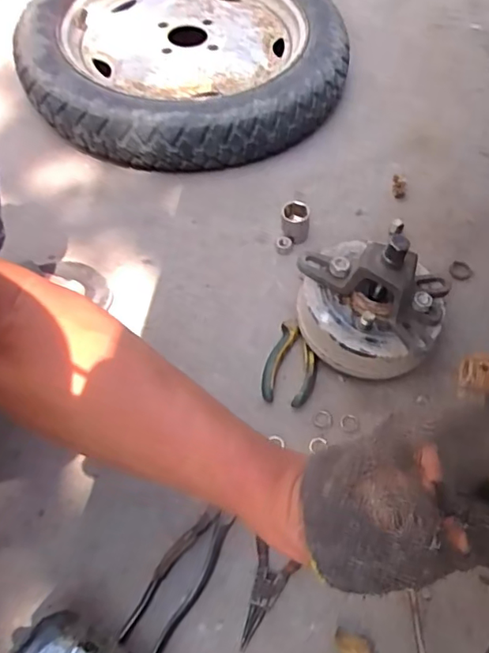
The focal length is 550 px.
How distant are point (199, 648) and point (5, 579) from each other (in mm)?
196

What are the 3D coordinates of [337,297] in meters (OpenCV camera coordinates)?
(0.107, -0.031, 0.611)

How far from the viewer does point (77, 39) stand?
3.165 feet

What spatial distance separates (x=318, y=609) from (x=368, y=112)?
741 mm

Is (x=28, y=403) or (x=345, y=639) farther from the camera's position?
(x=345, y=639)

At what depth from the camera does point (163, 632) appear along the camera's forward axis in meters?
0.502

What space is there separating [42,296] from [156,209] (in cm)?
47.0

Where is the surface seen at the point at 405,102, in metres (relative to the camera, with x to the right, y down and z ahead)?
(0.276, -0.376, 0.919)

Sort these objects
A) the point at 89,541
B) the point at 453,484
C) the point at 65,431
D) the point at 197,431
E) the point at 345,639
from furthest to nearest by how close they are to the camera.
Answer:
the point at 89,541
the point at 345,639
the point at 65,431
the point at 197,431
the point at 453,484

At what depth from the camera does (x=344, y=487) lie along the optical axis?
264 mm

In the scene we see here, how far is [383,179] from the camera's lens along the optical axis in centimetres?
81.1

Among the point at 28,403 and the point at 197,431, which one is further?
the point at 28,403

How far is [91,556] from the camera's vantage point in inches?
21.58

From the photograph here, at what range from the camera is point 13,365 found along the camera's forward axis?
35.7 cm

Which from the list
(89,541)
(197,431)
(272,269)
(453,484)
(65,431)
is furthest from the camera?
(272,269)

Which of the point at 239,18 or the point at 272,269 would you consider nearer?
the point at 272,269

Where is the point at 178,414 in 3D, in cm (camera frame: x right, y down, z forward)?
(-3.7, 5.3, 33.0)

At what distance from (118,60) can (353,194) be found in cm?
42.2

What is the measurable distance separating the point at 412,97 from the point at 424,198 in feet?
0.782

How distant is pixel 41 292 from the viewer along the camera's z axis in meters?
0.369

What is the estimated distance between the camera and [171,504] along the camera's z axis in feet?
1.884

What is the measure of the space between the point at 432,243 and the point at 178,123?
1.250 ft

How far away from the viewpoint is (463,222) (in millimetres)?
763
